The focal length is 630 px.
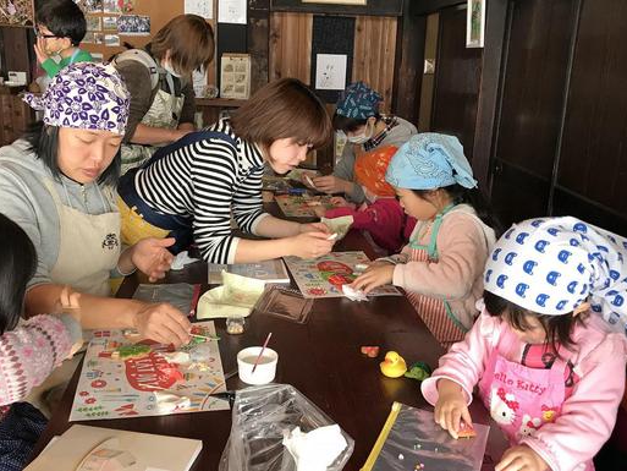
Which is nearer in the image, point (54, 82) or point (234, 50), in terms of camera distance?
point (54, 82)

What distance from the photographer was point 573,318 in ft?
4.85

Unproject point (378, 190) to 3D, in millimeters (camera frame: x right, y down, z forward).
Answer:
(323, -226, 3140)

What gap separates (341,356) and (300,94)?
3.01 ft

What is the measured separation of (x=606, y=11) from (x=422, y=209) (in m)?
1.35

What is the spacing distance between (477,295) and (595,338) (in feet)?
2.25

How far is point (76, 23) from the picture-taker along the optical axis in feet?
10.8

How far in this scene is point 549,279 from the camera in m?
1.35

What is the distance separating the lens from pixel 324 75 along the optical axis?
5576 millimetres

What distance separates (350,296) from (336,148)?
295 cm

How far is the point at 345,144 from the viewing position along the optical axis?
4194mm

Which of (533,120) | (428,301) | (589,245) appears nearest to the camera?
(589,245)

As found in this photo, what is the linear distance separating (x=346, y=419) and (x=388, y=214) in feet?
5.91

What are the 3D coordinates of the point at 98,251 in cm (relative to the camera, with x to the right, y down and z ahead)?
(-67, 5, 196)

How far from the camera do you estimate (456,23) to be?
15.0ft

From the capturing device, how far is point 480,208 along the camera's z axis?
2.19m

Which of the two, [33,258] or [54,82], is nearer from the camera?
[33,258]

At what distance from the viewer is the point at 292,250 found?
218 centimetres

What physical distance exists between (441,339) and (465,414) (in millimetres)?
878

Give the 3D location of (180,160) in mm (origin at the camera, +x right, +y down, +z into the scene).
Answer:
(-473, -265, 2227)

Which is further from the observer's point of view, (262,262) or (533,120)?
(533,120)

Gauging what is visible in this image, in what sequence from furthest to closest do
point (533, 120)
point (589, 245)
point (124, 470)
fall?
point (533, 120)
point (589, 245)
point (124, 470)

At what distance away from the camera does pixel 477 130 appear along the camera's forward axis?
413 cm
